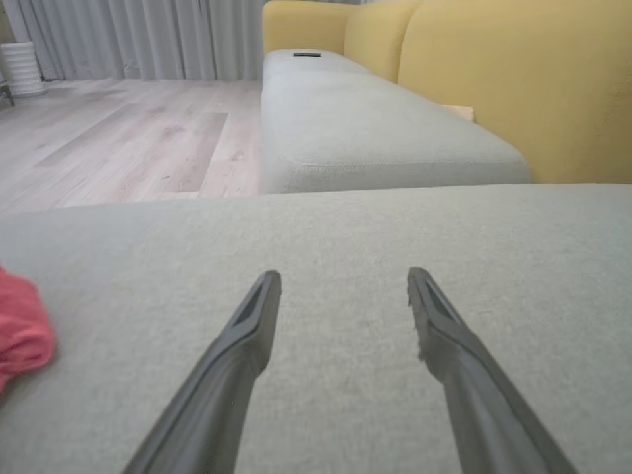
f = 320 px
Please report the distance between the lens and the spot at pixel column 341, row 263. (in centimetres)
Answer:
26.3 cm.
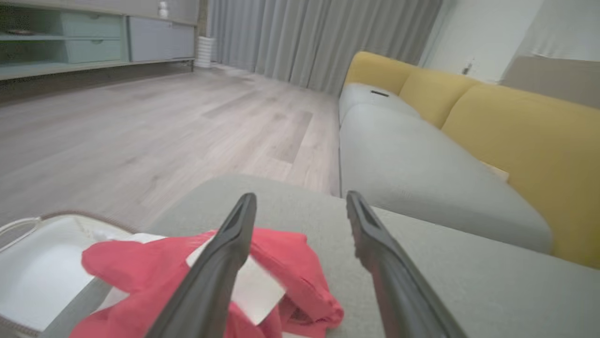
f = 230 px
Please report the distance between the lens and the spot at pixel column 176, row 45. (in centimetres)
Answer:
223.8 cm.
